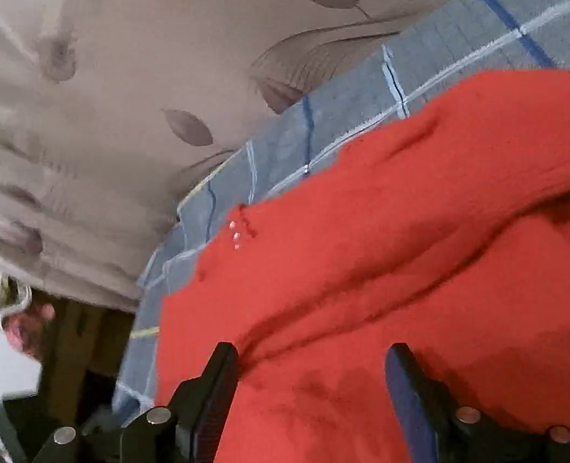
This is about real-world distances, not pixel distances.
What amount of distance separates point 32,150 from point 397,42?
1.880ft

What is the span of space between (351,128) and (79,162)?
469 millimetres

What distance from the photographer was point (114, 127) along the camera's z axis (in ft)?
1.437

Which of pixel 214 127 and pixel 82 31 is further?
pixel 214 127

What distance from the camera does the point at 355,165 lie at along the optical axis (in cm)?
19.4

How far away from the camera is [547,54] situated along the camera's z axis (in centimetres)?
12.6

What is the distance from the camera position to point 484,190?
0.366ft

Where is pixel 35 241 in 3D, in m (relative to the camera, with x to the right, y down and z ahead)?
(-0.695, 0.008, 0.740)

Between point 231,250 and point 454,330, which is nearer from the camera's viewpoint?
point 454,330

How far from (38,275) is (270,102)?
3.421 feet

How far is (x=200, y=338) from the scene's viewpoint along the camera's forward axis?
0.283 meters

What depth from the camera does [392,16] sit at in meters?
0.248

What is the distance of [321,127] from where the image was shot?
0.303 metres

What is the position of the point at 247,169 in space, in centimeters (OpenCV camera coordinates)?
(-4.7, -7.7, 40.8)

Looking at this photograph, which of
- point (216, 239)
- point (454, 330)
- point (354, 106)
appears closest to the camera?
point (454, 330)

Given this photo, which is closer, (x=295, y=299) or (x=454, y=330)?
(x=454, y=330)

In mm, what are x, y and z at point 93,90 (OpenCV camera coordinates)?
(-264, -199, 378)

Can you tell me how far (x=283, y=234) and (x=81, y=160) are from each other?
0.442 m

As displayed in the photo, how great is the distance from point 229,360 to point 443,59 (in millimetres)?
233

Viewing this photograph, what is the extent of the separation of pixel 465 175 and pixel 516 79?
5.5cm

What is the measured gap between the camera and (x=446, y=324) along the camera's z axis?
0.115 m

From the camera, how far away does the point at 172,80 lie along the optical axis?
367mm

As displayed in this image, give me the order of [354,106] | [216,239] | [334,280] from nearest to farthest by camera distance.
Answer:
[334,280], [354,106], [216,239]
